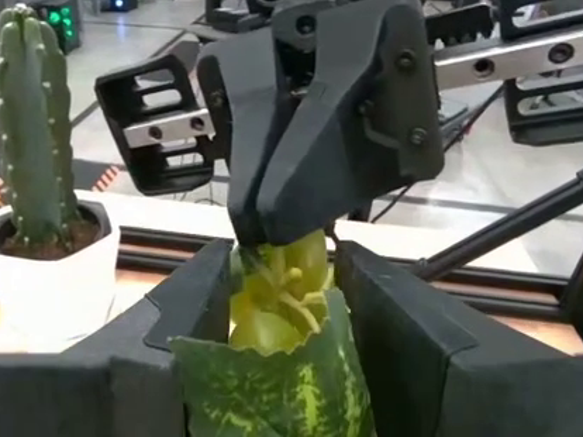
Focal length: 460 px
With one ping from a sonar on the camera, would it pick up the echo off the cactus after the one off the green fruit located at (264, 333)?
yes
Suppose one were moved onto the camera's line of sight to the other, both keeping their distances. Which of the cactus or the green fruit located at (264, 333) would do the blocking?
the green fruit
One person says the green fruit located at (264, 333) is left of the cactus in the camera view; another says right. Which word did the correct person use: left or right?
right
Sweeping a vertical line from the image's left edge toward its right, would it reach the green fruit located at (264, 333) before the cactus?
no
